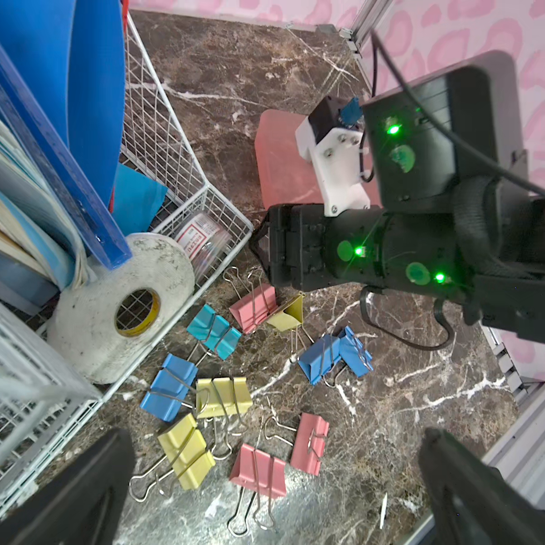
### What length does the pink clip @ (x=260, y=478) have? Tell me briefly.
Probably 0.053 metres.

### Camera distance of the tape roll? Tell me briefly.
0.228 metres, roughly.

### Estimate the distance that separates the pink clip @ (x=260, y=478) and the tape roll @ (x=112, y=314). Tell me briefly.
About 0.199 metres.

